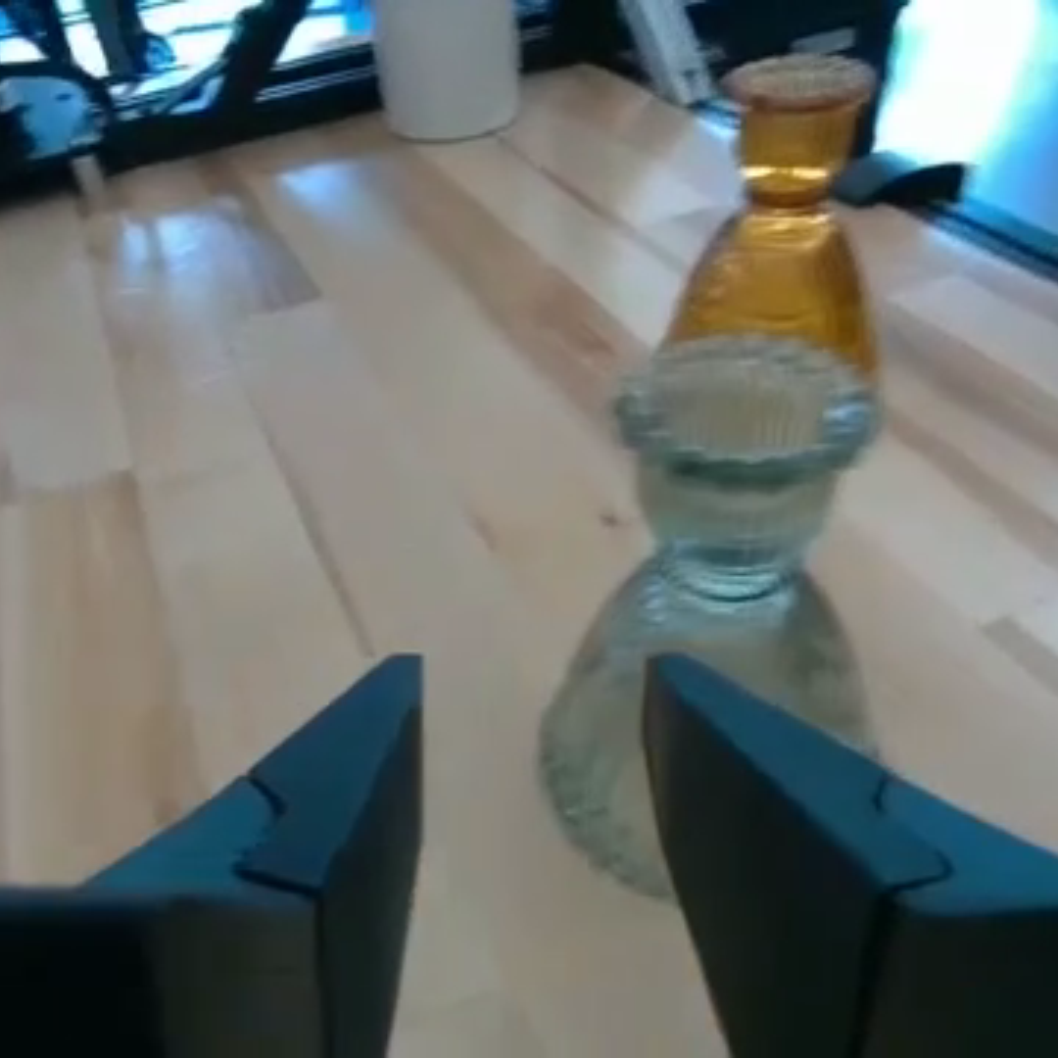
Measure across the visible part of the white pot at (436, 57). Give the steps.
Actual size ≈ 7.7 cm
Edge pixels: (377, 70), (518, 70)
Apparent size = 518 − 377 = 141 px
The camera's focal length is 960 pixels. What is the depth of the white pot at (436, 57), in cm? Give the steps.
Distance from the camera = focal length × actual size ÷ apparent size = 960 × 7.7 ÷ 141 = 52.4 cm
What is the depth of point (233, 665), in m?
0.25
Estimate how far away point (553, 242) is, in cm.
41.5
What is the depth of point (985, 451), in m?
0.28
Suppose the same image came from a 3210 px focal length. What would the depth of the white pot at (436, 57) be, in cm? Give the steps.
Distance from the camera = focal length × actual size ÷ apparent size = 3210 × 7.7 ÷ 141 = 175.3 cm
